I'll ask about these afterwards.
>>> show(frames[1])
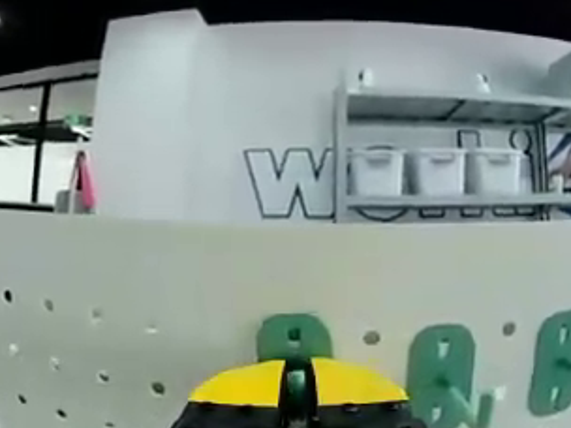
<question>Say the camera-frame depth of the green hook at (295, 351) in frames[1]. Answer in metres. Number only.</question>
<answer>0.13</answer>
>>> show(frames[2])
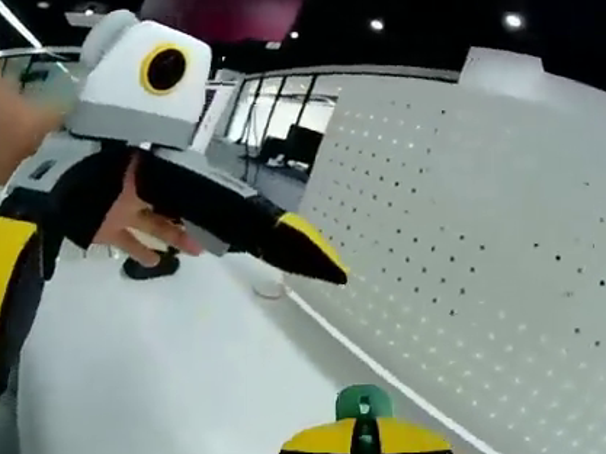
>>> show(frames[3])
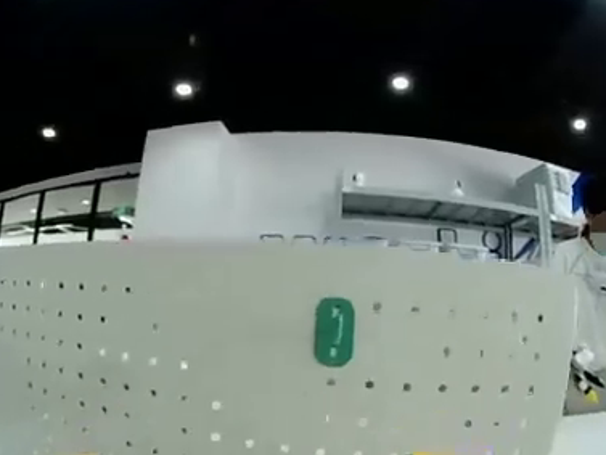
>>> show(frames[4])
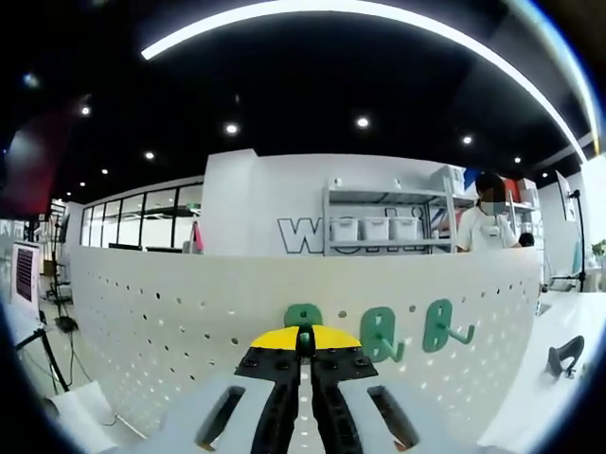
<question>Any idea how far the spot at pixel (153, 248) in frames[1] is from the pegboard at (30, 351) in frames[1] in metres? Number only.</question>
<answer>0.08</answer>
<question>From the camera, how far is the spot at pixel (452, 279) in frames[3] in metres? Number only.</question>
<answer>0.21</answer>
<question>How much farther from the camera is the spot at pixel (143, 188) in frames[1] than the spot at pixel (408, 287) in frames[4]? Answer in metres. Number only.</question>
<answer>2.26</answer>
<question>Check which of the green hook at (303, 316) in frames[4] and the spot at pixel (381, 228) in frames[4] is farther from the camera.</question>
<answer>spot at pixel (381, 228) in frames[4]</answer>
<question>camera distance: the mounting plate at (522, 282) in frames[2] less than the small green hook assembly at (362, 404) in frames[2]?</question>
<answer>No</answer>
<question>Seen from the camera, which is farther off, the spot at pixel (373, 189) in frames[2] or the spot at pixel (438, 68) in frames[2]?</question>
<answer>spot at pixel (438, 68) in frames[2]</answer>
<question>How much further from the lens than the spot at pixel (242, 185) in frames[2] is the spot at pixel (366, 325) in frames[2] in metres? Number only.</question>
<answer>0.21</answer>
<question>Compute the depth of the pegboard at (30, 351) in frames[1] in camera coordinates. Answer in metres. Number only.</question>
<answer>0.14</answer>
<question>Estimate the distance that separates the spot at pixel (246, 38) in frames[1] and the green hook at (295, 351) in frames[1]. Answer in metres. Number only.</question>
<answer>2.75</answer>
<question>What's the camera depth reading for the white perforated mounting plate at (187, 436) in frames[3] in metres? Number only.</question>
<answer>0.20</answer>
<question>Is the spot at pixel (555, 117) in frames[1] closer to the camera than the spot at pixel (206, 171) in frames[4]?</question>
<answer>Yes</answer>
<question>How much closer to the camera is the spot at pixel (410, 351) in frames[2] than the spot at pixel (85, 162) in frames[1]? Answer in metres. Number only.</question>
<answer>1.93</answer>
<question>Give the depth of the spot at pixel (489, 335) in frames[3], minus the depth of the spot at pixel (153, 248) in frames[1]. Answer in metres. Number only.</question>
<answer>0.06</answer>
